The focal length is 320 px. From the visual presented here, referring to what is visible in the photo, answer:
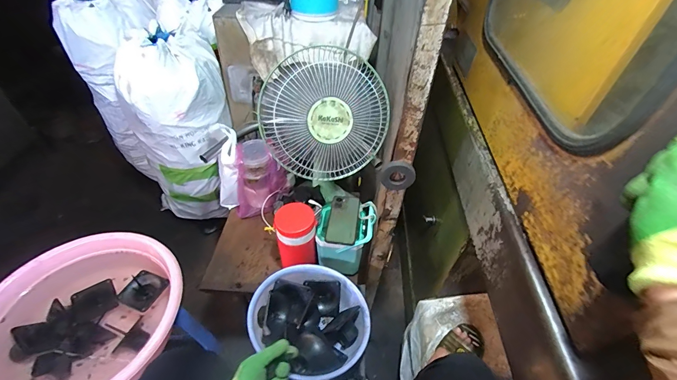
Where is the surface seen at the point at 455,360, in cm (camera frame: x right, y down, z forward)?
(18.1, 26.4, 49.7)

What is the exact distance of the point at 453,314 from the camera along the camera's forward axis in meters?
0.936

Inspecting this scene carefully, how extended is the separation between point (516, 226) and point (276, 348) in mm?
474

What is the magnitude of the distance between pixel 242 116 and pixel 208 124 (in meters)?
0.133

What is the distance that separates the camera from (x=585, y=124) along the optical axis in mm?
544

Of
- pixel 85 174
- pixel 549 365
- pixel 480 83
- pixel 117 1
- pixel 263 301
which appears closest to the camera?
pixel 549 365

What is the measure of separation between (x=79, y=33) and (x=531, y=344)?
169.1cm

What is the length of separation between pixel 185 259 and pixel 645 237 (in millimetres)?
1810

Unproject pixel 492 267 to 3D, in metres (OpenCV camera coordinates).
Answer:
(0.298, 0.151, 0.624)

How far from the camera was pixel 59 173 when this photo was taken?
170.4cm

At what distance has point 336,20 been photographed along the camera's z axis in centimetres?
105.8

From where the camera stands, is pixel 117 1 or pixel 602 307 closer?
pixel 602 307

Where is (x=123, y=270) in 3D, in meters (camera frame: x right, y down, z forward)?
(-0.591, 0.221, 0.885)

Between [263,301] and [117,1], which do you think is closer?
[263,301]

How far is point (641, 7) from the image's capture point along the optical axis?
0.461 metres

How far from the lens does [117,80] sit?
1.063 metres

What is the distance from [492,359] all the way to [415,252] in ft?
1.557

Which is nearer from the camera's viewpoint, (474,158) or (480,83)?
(474,158)

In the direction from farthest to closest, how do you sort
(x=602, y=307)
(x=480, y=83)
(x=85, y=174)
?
(x=85, y=174)
(x=480, y=83)
(x=602, y=307)

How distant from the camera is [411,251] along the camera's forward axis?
4.255 ft

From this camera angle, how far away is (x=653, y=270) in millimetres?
246

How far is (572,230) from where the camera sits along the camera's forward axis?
450 mm

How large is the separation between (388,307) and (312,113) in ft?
2.984
